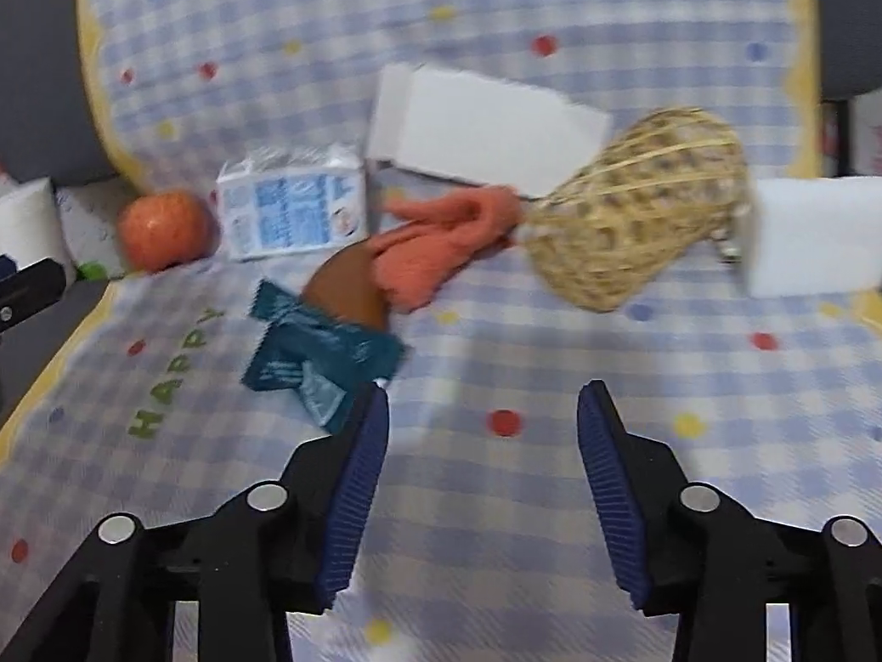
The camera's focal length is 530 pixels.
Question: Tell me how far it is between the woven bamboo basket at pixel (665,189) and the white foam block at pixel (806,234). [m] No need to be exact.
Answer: I'd say 0.09 meters.

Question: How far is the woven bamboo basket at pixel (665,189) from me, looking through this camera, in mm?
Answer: Maybe 268 millimeters.

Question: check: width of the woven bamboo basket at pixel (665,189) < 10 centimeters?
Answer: Yes.

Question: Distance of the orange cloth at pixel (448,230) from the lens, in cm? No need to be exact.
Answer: Roughly 30 centimeters from the viewpoint.

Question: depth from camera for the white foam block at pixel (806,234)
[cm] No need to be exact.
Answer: The white foam block at pixel (806,234) sits about 25 centimeters away.

